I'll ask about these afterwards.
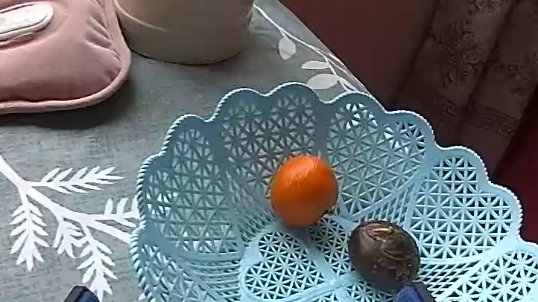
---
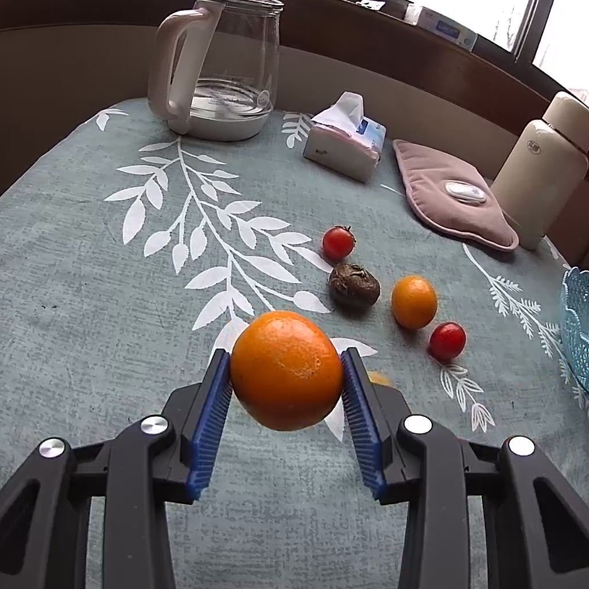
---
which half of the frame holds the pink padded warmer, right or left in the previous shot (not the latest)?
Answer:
left
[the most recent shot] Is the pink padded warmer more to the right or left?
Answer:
right
